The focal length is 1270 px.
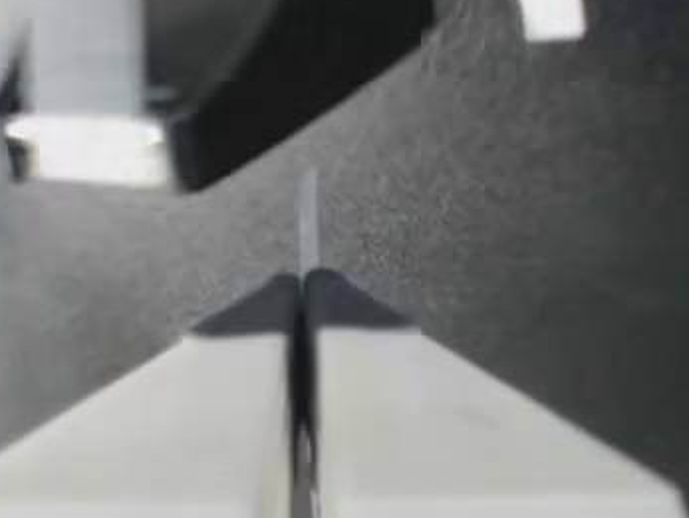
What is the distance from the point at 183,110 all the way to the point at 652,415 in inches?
3.79

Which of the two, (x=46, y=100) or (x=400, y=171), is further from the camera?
(x=400, y=171)

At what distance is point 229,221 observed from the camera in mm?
234

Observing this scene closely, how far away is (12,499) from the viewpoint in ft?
0.22

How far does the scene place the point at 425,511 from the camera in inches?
2.56

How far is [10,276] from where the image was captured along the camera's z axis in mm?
281

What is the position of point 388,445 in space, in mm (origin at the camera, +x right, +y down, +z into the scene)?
(3, 11, 75)

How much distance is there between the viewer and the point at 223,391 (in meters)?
0.09

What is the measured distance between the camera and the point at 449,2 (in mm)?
174

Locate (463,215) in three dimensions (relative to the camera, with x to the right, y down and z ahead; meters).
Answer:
(0.019, -0.007, 0.204)

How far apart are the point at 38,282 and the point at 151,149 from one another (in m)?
0.14

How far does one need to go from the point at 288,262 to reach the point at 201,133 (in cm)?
8.8

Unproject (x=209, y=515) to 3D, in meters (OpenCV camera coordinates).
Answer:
(-0.007, 0.013, 0.065)

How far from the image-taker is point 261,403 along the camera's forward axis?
0.275 feet

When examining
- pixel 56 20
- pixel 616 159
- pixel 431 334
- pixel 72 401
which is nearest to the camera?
pixel 56 20

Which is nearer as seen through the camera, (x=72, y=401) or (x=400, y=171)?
(x=400, y=171)

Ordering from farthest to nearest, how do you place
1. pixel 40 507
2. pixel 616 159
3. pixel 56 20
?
pixel 616 159
pixel 56 20
pixel 40 507

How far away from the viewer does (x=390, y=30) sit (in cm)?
16.2

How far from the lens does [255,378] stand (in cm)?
9.0

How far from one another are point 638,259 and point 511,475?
12.6 cm

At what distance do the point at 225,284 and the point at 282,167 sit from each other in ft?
0.10

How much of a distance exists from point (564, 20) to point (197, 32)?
0.06m

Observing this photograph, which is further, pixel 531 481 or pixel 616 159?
pixel 616 159
